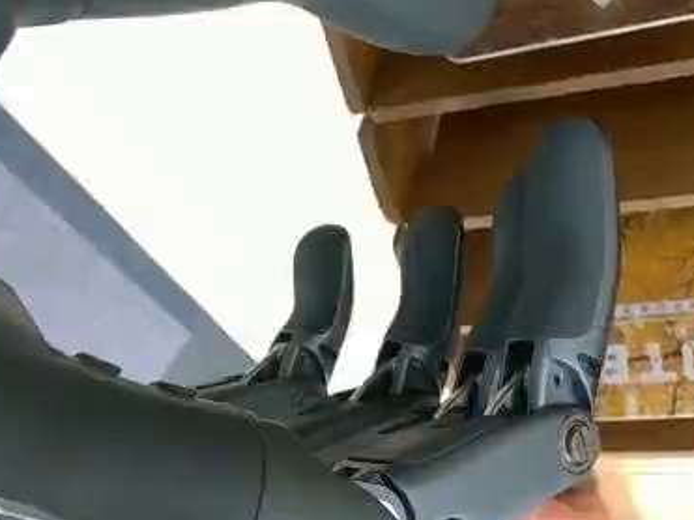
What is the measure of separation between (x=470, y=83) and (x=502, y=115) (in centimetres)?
2.9

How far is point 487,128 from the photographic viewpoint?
175 mm

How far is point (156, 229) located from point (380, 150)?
0.832 ft

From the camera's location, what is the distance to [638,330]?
0.15 metres

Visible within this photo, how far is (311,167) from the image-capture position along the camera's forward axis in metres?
0.34

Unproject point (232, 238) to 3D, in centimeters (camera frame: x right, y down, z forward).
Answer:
(-5.0, -1.0, 38.9)

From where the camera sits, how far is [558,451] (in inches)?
4.68

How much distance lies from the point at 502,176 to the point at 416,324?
0.04 m

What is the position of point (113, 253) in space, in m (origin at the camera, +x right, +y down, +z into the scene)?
(-0.511, -0.014, 1.951)

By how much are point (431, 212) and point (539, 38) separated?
4.7 cm

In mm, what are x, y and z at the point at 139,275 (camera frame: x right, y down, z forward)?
(-469, 38, 2007)

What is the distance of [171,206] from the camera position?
0.38 meters

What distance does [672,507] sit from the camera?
53.2 cm

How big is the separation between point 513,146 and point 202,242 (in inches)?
9.84

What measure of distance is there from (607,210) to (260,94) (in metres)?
0.20

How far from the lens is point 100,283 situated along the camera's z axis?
207.7 centimetres

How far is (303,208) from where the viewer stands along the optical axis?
35.8 cm

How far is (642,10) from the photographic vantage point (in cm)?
11.5
